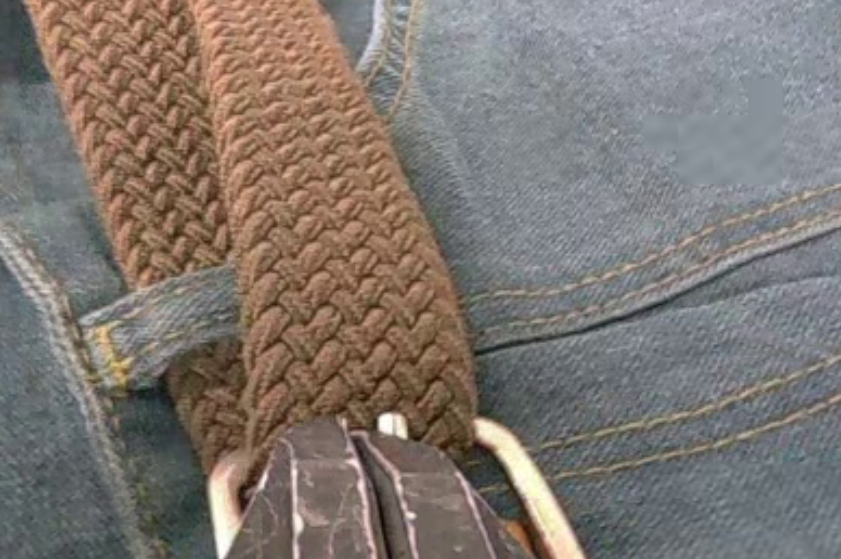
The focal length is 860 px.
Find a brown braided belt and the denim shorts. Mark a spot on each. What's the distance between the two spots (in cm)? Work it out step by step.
Brown braided belt: pixel (226, 128), depth: about 12.7 cm
Denim shorts: pixel (679, 87), depth: about 17.9 cm
Gap in the image plane: about 9.4 cm
Depth gap = 17.9 - 12.7 = 5.2 cm
Distance = sqrt(gap in the image plane^2 + depth gap^2) = sqrt(9.4^2 + 5.2^2) = 10.7 cm
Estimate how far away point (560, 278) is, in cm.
14.0
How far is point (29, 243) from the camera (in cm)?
13.9
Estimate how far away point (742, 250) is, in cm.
14.5
